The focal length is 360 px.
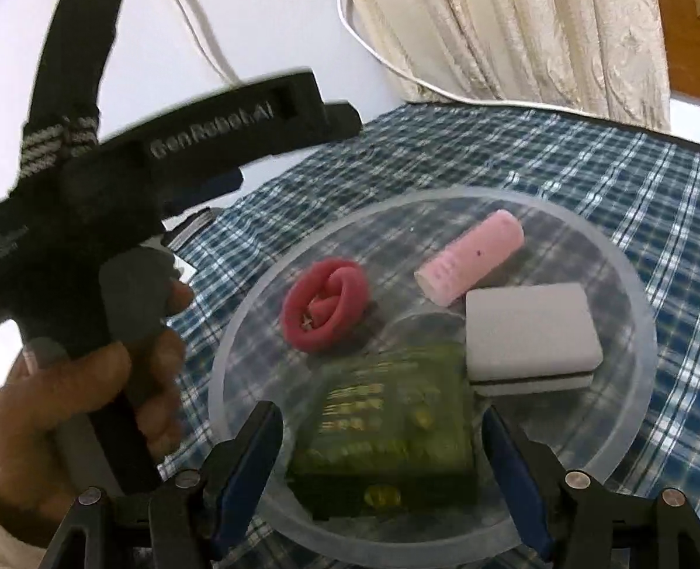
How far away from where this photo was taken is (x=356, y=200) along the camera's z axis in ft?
1.128

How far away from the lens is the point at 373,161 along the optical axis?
0.404 m

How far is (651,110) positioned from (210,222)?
1.901 feet

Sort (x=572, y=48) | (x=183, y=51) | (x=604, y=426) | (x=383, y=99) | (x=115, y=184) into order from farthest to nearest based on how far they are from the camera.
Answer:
1. (x=383, y=99)
2. (x=183, y=51)
3. (x=572, y=48)
4. (x=604, y=426)
5. (x=115, y=184)

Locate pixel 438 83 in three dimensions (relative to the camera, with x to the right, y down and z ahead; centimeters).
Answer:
(13.3, -32.2, 49.7)

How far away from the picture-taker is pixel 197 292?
13.06 inches

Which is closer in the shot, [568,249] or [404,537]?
[404,537]

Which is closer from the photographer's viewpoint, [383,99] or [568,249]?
[568,249]

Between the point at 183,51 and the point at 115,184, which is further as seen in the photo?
the point at 183,51

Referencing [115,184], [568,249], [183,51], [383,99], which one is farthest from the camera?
[383,99]

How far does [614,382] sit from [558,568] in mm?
121

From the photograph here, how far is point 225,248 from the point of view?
0.382m

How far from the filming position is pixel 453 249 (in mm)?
201

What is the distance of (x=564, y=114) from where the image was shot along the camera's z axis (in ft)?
1.196

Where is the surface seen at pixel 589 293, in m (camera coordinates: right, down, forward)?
(0.129, 0.003, 0.165)

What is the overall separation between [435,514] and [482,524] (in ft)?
0.065

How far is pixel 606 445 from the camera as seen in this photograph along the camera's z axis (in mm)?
87

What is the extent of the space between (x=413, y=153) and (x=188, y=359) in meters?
0.312

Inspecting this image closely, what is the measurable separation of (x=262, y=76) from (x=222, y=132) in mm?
453

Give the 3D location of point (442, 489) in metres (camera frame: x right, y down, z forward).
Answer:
(0.027, 0.061, 0.093)

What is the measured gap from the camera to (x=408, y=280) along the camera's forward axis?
0.234m

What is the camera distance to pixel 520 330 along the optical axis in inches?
5.40

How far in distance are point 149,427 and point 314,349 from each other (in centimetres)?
10.7
